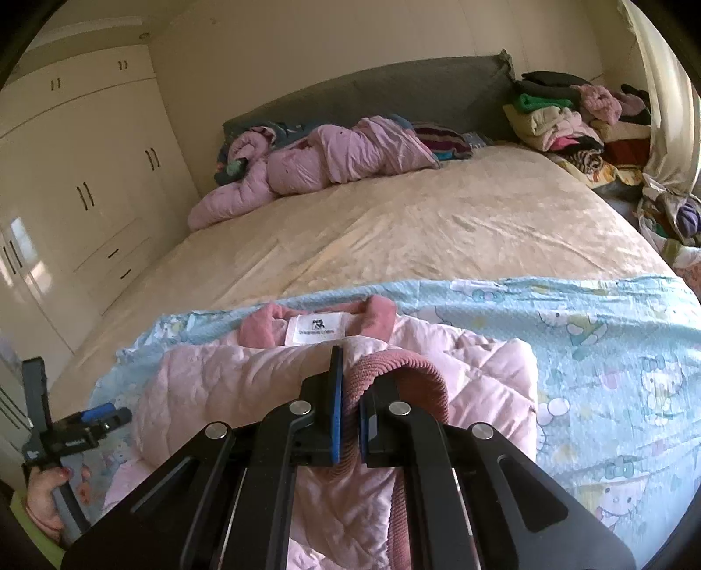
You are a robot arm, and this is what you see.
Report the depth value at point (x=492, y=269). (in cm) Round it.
43 cm.
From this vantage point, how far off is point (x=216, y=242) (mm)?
1044 mm.
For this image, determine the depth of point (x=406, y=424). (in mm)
70 mm.
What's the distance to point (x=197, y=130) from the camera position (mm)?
1887 mm.
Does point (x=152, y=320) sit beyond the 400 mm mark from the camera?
Yes.
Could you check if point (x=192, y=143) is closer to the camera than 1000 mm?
No.
